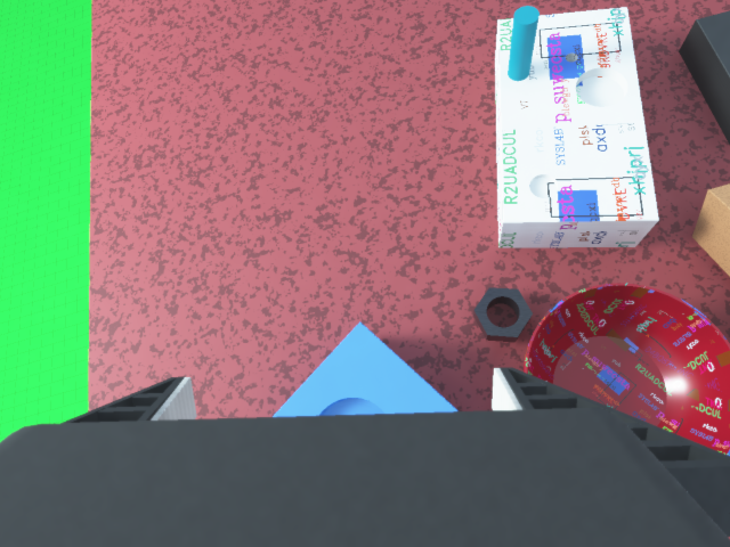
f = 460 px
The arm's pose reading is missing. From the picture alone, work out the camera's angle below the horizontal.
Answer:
67°.
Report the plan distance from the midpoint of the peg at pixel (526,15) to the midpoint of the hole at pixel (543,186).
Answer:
9 centimeters.
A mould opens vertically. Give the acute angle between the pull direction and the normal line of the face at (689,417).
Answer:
48°.
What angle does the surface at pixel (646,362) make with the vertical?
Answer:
89°.
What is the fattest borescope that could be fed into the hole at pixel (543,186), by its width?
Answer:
2 centimeters.
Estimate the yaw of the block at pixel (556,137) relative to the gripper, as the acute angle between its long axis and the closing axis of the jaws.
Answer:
84°.
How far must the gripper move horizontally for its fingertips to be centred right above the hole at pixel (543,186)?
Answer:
17 centimeters.
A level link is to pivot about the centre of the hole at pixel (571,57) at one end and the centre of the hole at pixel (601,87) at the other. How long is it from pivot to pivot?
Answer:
3 centimeters.
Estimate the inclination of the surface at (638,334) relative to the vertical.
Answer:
47°.
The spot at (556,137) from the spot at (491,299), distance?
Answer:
12 centimeters.
